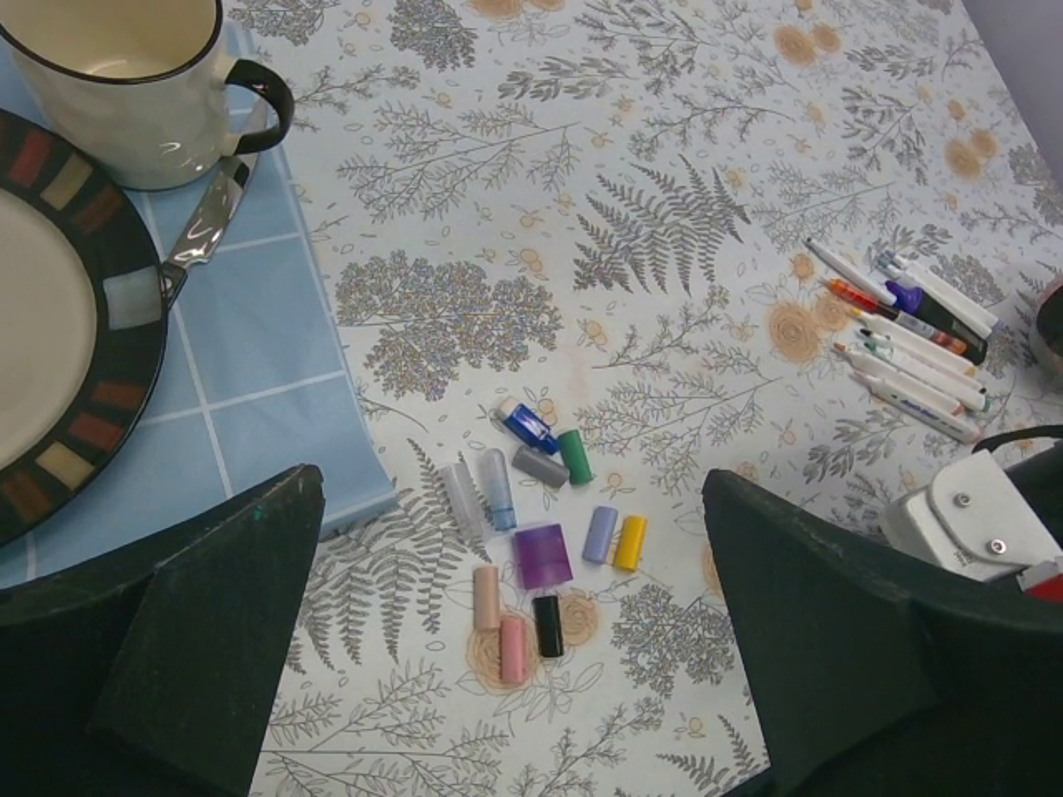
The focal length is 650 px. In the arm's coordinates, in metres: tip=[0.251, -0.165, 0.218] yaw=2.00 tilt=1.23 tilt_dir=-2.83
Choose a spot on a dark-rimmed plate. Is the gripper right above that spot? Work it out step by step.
Dark-rimmed plate: pixel (50, 332)
Spot straight below the gripper: (386, 561)
Gap right in the picture ~ -0.163 m
Gap up in the picture ~ 0.094 m
Picture right, in the arm's axes = (cos(yaw), sin(yaw)) = (cos(2.00), sin(2.00)) = (-0.416, 0.909)
Picture up, in the arm's axes = (-sin(yaw), cos(yaw)) = (-0.909, -0.416)
Move = gap right * picture right + gap up * picture up = -0.163 * (-0.416, 0.909) + 0.094 * (-0.909, -0.416) = (-0.018, -0.187) m
Target = tip + move = (0.251, -0.165) + (-0.018, -0.187) = (0.233, -0.352) m
Length of the move = sqrt((-0.018)**2 + (-0.187)**2) = 0.188 m
Lined up (within 0.02 m)? 0.188 >= 0.02, so no
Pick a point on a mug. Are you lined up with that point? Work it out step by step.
Mug: pixel (125, 83)
Spot straight below the gripper: (386, 561)
Gap right in the picture ~ -0.134 m
Gap up in the picture ~ 0.179 m
Picture right, in the arm's axes = (cos(yaw), sin(yaw)) = (cos(2.00), sin(2.00)) = (-0.416, 0.909)
Picture up, in the arm's axes = (-sin(yaw), cos(yaw)) = (-0.909, -0.416)
Move = gap right * picture right + gap up * picture up = -0.134 * (-0.416, 0.909) + 0.179 * (-0.909, -0.416) = (-0.107, -0.196) m
Target = tip + move = (0.251, -0.165) + (-0.107, -0.196) = (0.144, -0.361) m
Length of the move = sqrt((-0.107)**2 + (-0.196)**2) = 0.223 m
Lined up (within 0.02 m)? 0.223 >= 0.02, so no
